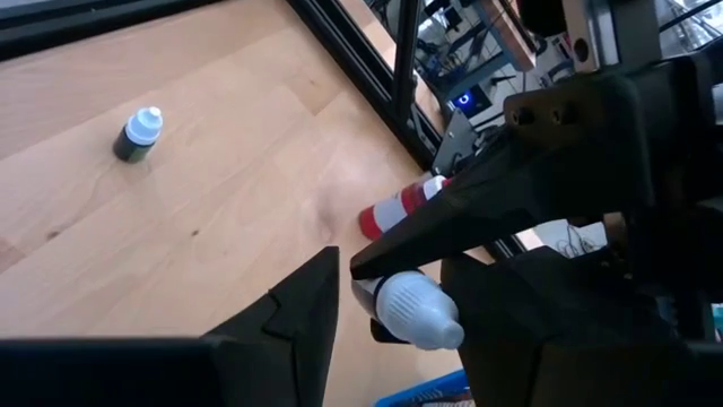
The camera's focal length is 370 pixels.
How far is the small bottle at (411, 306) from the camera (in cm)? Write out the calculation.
True size: about 2.0 cm
Edge pixels: (391, 331), (433, 279)
Apparent size = sqrt((433 - 391)^2 + (331 - 279)^2) = 67 px
Depth = focal length * true size / apparent size = 370 * 2.0 / 67 = 11.0 cm
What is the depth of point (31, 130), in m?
0.207
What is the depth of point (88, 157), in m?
0.221
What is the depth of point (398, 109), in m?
0.474
